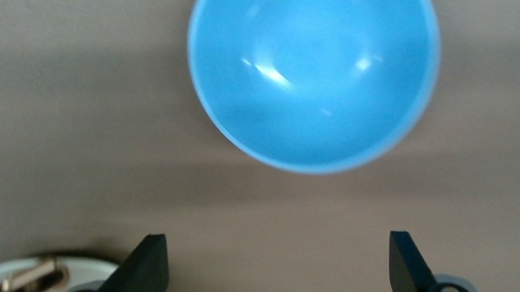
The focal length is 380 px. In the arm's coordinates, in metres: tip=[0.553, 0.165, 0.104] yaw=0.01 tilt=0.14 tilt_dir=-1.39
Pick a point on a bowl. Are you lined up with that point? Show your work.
Bowl: at (313, 46)
Spot straight below the gripper: (285, 149)
Gap right in the image ≈ 0.022 m
Gap up in the image ≈ 0.075 m
Image right, in the arm's axes = (cos(yaw), sin(yaw)) = (cos(0.01), sin(0.01)) = (1.000, 0.010)
Image up, in the arm's axes = (-sin(yaw), cos(yaw)) = (-0.010, 1.000)
Move = gap right × image right + gap up × image up = 0.022 × (1.000, 0.010) + 0.075 × (-0.010, 1.000) = (0.021, 0.075) m
Goal = tip + move = (0.553, 0.165) + (0.021, 0.075) = (0.574, 0.240) m
Distance to move = √(0.021² + 0.075²) = 0.078 m
Lined up (within 0.02 m)? 0.078 ≥ 0.02, so no
